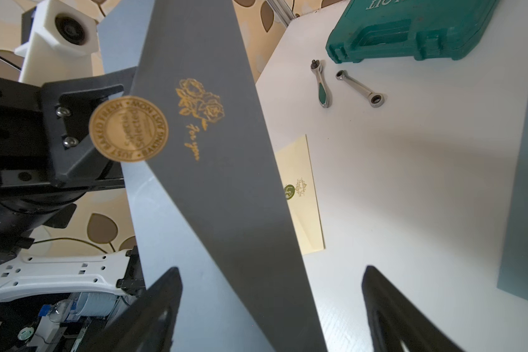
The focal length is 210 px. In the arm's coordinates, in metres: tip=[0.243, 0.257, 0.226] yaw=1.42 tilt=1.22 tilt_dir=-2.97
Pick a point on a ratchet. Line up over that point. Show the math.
Ratchet: at (322, 88)
Where the gripper would land: (401, 309)
Offset right in the image: about -0.028 m
Offset up in the image: about 0.370 m
Image right, in the arm's axes = (cos(yaw), sin(yaw)) = (cos(1.42), sin(1.42)) = (0.150, 0.989)
Image up, in the arm's axes = (-sin(yaw), cos(yaw)) = (-0.989, 0.150)
Move = offset right * image right + offset up * image up = -0.028 * (0.150, 0.989) + 0.370 * (-0.989, 0.150) = (-0.370, 0.028) m
Target = tip + move = (0.243, 0.257) + (-0.370, 0.028) = (-0.127, 0.285) m
Distance to move = sqrt((-0.370)^2 + 0.028^2) = 0.371 m
Lined up already (within 0.02 m)? 0.371 >= 0.02, so no
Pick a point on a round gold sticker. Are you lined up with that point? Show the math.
Round gold sticker: at (128, 129)
Where the gripper would land: (401, 309)
Offset right in the image: about -0.025 m
Offset up in the image: about 0.051 m
Image right, in the arm's axes = (cos(yaw), sin(yaw)) = (cos(1.42), sin(1.42)) = (0.150, 0.989)
Image up, in the arm's axes = (-sin(yaw), cos(yaw)) = (-0.989, 0.150)
Move = offset right * image right + offset up * image up = -0.025 * (0.150, 0.989) + 0.051 * (-0.989, 0.150) = (-0.054, -0.017) m
Target = tip + move = (0.243, 0.257) + (-0.054, -0.017) = (0.189, 0.240) m
Distance to move = sqrt((-0.054)^2 + (-0.017)^2) = 0.057 m
Lined up (within 0.02 m)? 0.057 >= 0.02, so no
